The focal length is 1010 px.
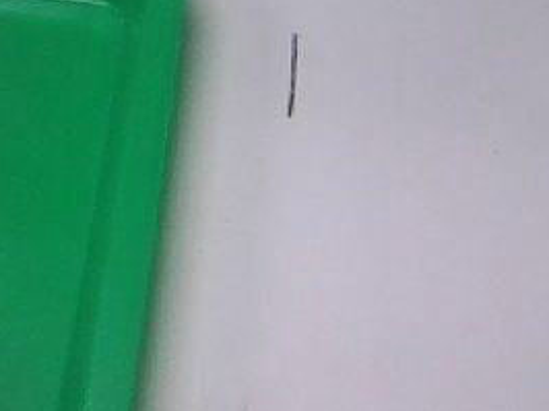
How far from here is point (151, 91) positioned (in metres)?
0.345

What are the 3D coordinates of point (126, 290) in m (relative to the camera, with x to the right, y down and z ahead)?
(-0.045, 0.026, 0.311)

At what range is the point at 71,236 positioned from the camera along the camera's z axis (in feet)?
1.130

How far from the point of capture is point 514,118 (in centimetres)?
38.8

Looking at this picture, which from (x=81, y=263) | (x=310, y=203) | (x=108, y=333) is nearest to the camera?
(x=108, y=333)

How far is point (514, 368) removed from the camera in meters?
0.344

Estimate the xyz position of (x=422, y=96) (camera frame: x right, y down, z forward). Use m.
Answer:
(0.056, -0.042, 0.388)

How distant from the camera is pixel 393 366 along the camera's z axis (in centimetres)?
33.9

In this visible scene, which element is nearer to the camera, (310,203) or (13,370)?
(13,370)

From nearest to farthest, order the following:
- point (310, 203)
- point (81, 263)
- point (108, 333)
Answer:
point (108, 333)
point (81, 263)
point (310, 203)

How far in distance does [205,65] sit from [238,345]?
11.1 centimetres

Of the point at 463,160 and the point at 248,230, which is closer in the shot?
the point at 248,230

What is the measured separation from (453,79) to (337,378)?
5.10 inches

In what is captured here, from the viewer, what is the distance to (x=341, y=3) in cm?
40.4

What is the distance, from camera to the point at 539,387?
0.342 metres

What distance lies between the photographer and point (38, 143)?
0.358 meters

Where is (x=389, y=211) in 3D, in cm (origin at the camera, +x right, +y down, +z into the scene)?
(4.1, 0.2, 36.5)

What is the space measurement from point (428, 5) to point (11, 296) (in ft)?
0.654

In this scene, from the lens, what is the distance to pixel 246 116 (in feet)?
1.231

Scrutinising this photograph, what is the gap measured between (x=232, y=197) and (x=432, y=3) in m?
0.122

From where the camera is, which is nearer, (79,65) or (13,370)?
(13,370)

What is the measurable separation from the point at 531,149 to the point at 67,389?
0.190 metres

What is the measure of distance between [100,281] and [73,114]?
78 millimetres
